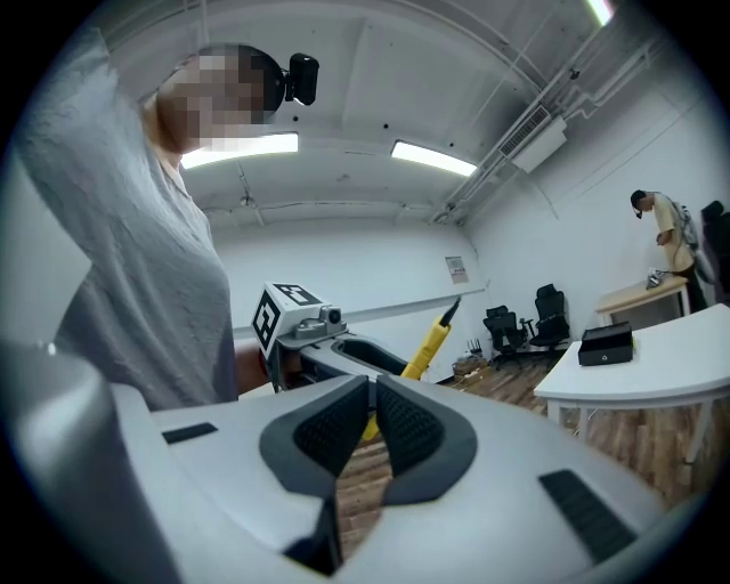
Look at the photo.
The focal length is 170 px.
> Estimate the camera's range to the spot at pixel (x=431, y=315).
2.70 meters
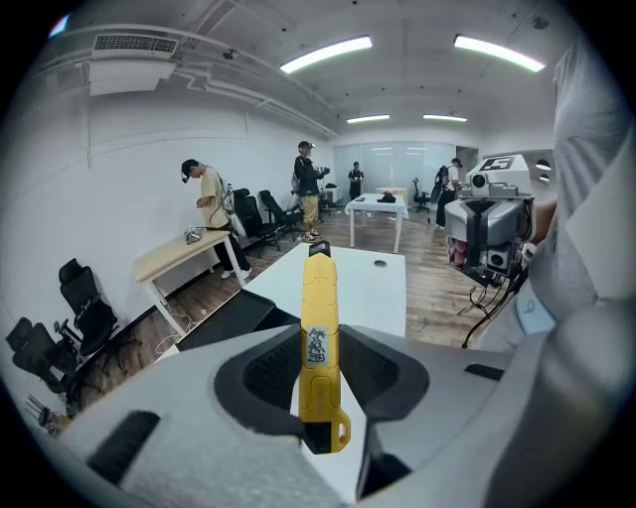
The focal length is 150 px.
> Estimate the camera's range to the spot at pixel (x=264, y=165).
2.94 meters
